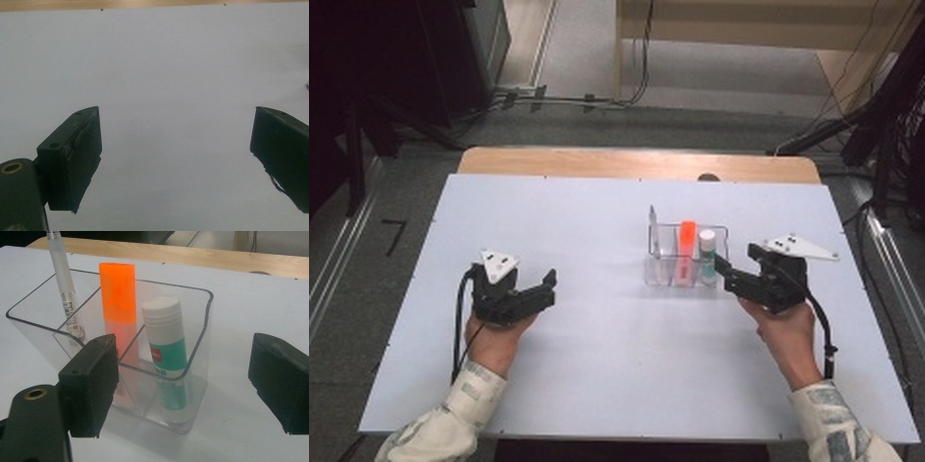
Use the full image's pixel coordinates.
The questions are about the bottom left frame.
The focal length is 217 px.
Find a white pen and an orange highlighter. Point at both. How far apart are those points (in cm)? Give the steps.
White pen: at (64, 276), depth ≈ 16.8 cm
Orange highlighter: at (118, 294), depth ≈ 14.8 cm
Difference in the image plane ≈ 5.1 cm
Depth difference = 16.8 - 14.8 = 2.0 cm
Distance = sqrt(difference in the image plane^2 + depth difference^2) = sqrt(5.1^2 + 2.0^2) = 5.5 cm
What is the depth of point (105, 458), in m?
0.175
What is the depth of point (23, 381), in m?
0.235
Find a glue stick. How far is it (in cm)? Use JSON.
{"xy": [165, 330], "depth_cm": 13.8}
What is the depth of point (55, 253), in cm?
16.0
